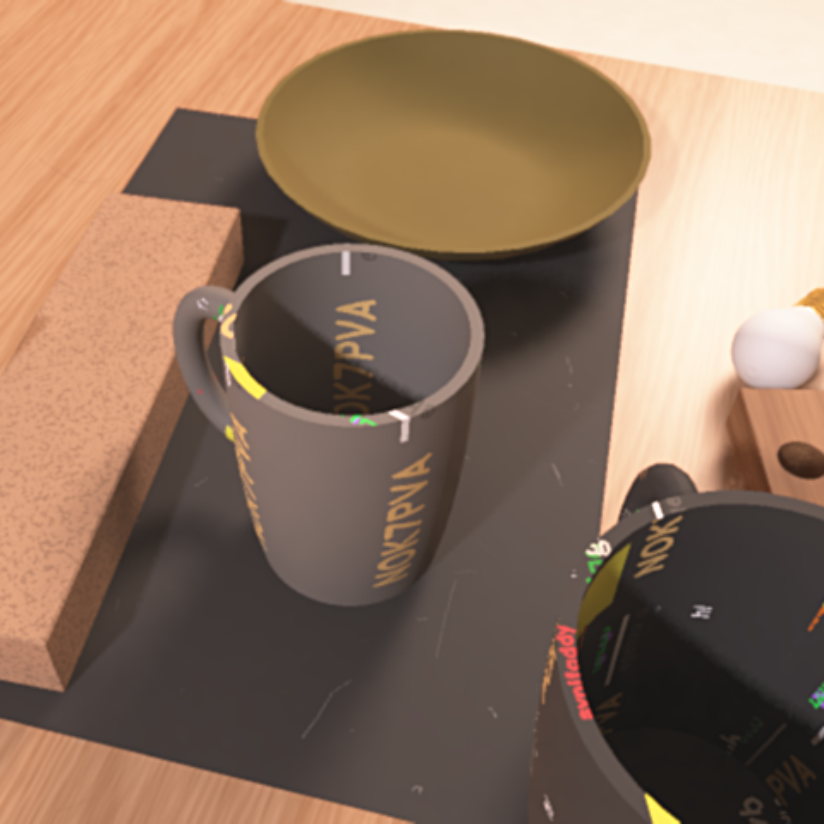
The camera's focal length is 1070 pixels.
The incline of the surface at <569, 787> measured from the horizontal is 88 deg.
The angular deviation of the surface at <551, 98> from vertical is 50 deg.
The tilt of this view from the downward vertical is 42 deg.
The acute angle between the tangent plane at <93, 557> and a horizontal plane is 89 deg.
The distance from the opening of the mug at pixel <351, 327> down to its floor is 89 millimetres.
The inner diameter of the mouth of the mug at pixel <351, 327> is 65 millimetres.
